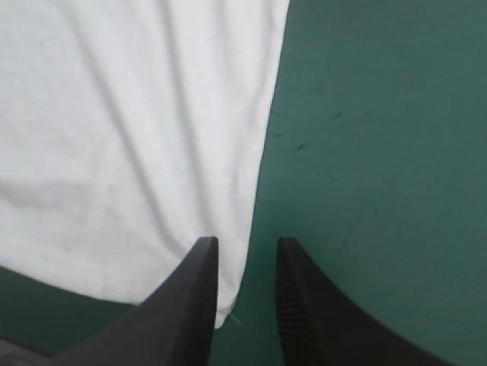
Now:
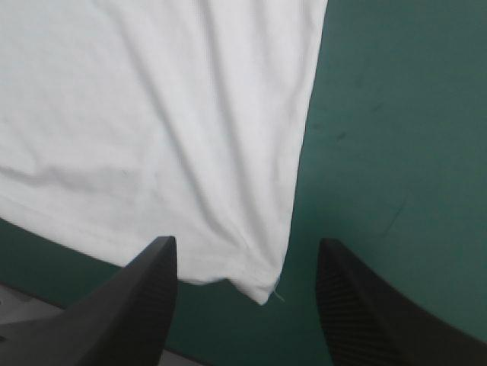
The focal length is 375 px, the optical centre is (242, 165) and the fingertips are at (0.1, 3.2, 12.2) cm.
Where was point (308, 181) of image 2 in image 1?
[268, 195]
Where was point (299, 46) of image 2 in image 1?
[260, 47]
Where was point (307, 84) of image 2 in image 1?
[268, 89]
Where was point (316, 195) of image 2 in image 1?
[276, 210]
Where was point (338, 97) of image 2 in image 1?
[299, 105]
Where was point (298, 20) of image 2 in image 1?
[260, 21]
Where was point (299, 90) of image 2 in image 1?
[260, 96]
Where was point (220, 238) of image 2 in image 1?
[176, 257]
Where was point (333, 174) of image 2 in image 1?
[292, 186]
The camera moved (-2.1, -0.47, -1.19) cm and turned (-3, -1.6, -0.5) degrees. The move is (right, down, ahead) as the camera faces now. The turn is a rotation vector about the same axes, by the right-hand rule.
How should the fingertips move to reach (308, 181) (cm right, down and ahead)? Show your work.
Match in image 1: (268, 195)
Lens distortion: small
Corrected for the turn = (268, 195) rotated by (3, 1.6, 0.5) degrees = (278, 176)
Disparity in x = 278 − 308 = -30 px
Pixels from centre = 278 − 242 = 36 px
Depth = (focal length × move right − pixels from centre × move ahead) ÷ disparity = (375 × (-2.1) − 36 × (-1.19)) ÷ (-30) = (-787.5 − (-42.84)) ÷ (-30) = -744.66 ÷ (-30) = 24.8 cm
Right of the camera = (x − centre x) × depth ÷ focal length = (308 − 242) × 24.8 ÷ 375 = 4.4 cm
Down from the camera = (y − centre y) × depth ÷ focal length = (181 − 165) × 24.8 ÷ 375 = 1.1 cm
Offset = (right, down, depth) − fingertips = (4.4, 1.1, 24.8) − (0.1, 3.2, 12.2) = (4.3, -2.1, 12.6) cm
Is that point where the fingertips would close? no
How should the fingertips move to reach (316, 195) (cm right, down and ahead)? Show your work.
Match in image 1: (276, 210)
Lens distortion: small
Corrected for the turn = (276, 210) rotated by (3, 1.6, 0.5) degrees = (286, 191)
Disparity in x = 286 − 316 = -30 px
Pixels from centre = 286 − 242 = 44 px
Depth = (focal length × move right − pixels from centre × move ahead) ÷ disparity = (375 × (-2.1) − 44 × (-1.19)) ÷ (-30) = (-787.5 − (-52.36)) ÷ (-30) = -735.14 ÷ (-30) = 24.5 cm
Right of the camera = (x − centre x) × depth ÷ focal length = (316 − 242) × 24.5 ÷ 375 = 4.8 cm
Down from the camera = (y − centre y) × depth ÷ focal length = (195 − 165) × 24.5 ÷ 375 = 2.0 cm
Offset = (right, down, depth) − fingertips = (4.8, 2.0, 24.5) − (0.1, 3.2, 12.2) = (4.7, -1.2, 12.3) cm
Is that point where the fingertips would close? no
